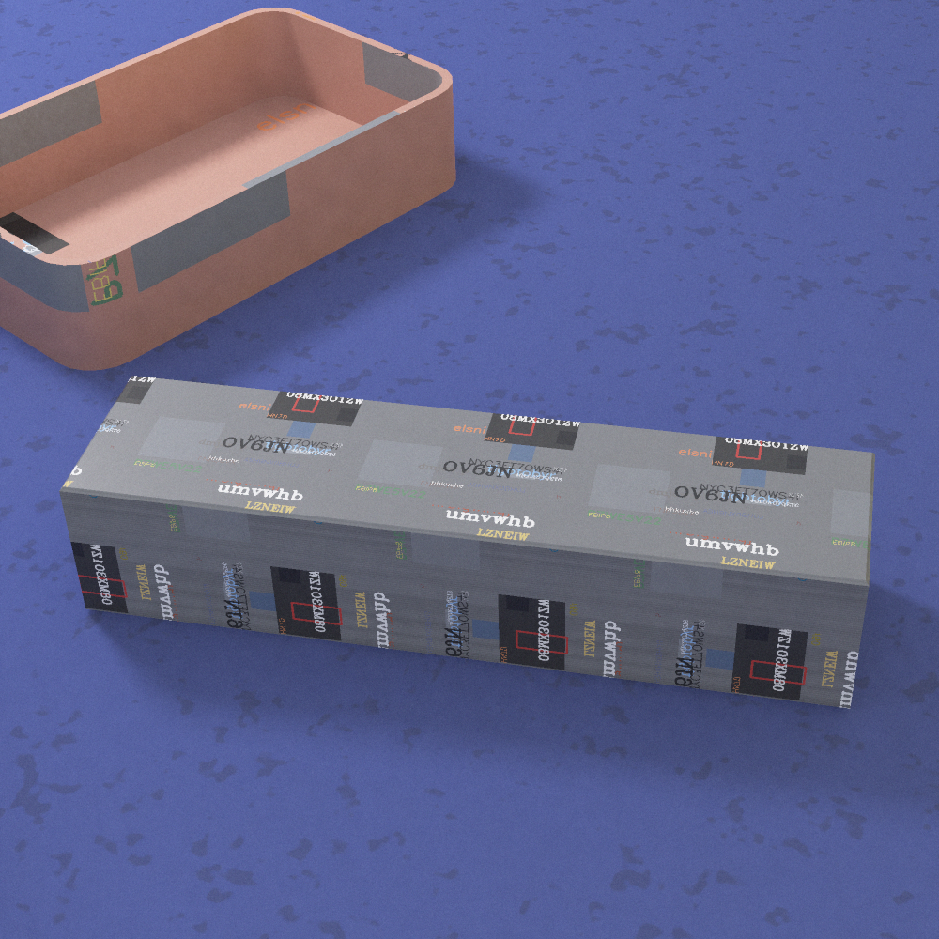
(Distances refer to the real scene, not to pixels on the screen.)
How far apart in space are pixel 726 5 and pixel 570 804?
0.404 meters

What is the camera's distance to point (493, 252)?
1.729ft

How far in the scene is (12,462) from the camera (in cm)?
45.1

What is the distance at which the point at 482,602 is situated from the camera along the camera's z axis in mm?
376

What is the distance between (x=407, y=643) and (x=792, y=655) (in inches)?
3.35

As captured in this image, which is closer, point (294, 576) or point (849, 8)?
point (294, 576)

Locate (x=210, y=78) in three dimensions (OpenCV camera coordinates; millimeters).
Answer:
(-88, -132, 586)

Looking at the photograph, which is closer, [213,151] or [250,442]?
[250,442]

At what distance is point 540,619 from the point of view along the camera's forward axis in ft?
1.233

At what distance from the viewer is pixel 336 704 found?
0.379 metres

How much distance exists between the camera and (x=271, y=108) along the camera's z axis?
0.600 meters

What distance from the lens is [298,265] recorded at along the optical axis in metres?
0.520

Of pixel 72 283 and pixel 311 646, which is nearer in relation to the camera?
pixel 311 646

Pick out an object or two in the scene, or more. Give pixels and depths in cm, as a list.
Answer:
- tray [196,150]: 57.7 cm

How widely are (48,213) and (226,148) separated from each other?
0.066 metres

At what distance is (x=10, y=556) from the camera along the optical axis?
16.60 inches

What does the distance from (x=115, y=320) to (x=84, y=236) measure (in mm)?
70

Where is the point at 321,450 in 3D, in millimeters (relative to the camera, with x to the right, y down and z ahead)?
(-33, -4, 390)
